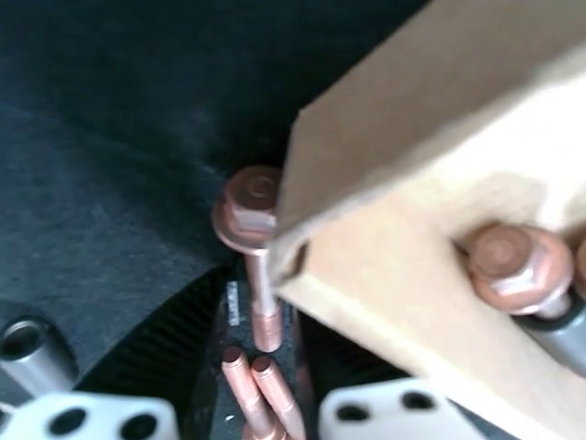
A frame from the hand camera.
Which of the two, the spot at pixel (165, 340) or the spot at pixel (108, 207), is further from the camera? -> The spot at pixel (108, 207) is further.
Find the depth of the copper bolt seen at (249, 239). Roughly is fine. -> About 10 centimeters from the camera.
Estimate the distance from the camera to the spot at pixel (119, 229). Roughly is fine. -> Approximately 12 centimeters.
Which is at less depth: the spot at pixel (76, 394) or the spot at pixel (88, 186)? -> Closer: the spot at pixel (76, 394)
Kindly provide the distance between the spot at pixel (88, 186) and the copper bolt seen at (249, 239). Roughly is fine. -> I'd say 5 centimeters.
